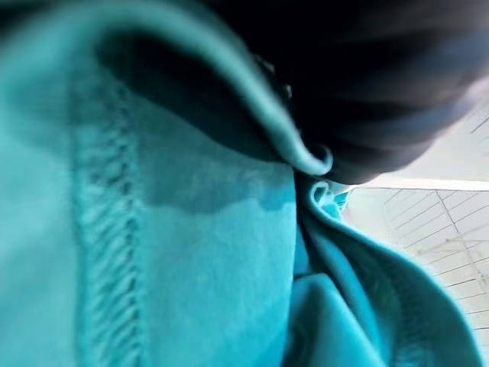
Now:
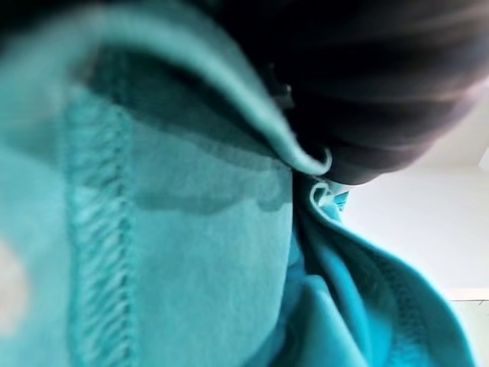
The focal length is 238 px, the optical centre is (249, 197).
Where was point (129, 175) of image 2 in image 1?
moved
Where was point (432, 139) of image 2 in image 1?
on the gripper
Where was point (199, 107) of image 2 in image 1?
moved
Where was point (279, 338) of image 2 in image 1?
moved
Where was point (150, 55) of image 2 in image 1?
moved
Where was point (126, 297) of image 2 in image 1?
moved
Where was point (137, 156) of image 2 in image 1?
moved
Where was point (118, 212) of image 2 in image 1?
moved
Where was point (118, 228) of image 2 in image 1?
moved
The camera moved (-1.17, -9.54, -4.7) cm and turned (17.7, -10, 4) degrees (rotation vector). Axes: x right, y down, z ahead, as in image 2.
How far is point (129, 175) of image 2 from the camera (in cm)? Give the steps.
In image 1: it moved, so can't triangulate
Depth by eye ≈ 7.1 cm
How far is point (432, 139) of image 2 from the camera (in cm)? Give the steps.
In image 1: it moves with the camera, so can't triangulate
Depth by eye ≈ 7.1 cm
